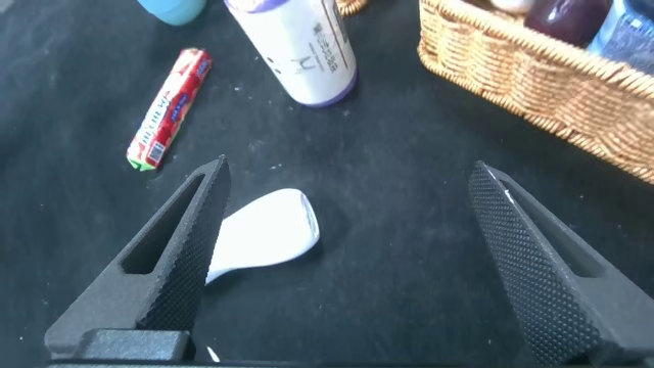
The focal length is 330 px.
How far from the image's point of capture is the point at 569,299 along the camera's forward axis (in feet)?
0.242

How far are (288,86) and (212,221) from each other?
179 millimetres

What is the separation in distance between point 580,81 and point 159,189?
32.2 cm

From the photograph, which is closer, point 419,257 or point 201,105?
point 419,257

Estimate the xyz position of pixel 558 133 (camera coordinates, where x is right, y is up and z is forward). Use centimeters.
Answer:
(15.1, 3.5, 21.2)

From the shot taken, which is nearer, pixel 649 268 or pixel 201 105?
pixel 649 268

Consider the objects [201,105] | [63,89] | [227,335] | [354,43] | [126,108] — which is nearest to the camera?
[227,335]

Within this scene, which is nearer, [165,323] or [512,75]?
[165,323]

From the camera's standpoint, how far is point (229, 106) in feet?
1.039

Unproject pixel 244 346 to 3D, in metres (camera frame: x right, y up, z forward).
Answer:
(-0.056, -0.110, 0.230)

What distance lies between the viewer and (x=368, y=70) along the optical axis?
28.0 centimetres

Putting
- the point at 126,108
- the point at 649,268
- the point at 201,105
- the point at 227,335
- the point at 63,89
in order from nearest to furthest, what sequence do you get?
the point at 649,268 → the point at 227,335 → the point at 201,105 → the point at 126,108 → the point at 63,89

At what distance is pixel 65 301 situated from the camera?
291 millimetres

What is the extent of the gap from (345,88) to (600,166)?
17.9 centimetres

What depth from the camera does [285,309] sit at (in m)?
0.230

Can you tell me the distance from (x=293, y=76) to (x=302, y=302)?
0.532 feet

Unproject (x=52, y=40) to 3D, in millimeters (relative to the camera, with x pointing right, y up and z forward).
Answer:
(-384, 207, 463)

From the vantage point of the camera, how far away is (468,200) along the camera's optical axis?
0.712 ft

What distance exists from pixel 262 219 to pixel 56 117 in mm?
338

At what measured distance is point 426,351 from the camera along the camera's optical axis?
7.66 inches

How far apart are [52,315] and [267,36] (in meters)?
0.302

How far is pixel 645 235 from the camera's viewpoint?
0.594 feet

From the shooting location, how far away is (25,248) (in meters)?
0.330
